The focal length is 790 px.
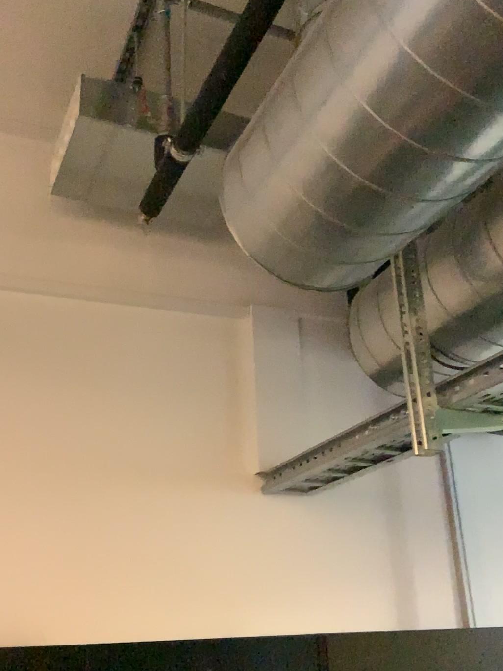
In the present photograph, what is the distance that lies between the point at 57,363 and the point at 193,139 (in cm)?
110

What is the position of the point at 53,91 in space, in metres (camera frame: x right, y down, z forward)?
(-0.64, -0.79, 2.55)

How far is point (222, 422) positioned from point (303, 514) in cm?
42

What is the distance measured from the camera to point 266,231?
1.47 metres

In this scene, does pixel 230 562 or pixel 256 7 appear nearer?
pixel 256 7

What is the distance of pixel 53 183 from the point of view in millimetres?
2505

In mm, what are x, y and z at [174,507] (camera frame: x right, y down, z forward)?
(-246, 552, 2547)

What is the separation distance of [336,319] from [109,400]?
96 cm

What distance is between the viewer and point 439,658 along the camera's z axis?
2.05m

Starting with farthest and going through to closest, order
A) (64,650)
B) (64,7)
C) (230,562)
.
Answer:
(230,562)
(64,7)
(64,650)

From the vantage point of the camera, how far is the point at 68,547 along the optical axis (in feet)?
7.77

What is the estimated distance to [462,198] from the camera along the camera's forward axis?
1.68 meters

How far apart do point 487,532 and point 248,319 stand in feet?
4.01

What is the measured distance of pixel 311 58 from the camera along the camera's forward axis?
126 cm

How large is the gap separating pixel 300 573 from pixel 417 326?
104 centimetres

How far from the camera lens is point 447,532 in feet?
9.31

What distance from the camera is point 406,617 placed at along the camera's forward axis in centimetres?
271

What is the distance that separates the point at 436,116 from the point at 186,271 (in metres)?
1.83

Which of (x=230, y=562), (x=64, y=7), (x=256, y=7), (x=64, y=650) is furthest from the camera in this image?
(x=230, y=562)

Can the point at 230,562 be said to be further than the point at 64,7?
Yes

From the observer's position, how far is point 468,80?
1.05 metres

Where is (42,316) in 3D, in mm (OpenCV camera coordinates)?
(-688, -65, 2602)
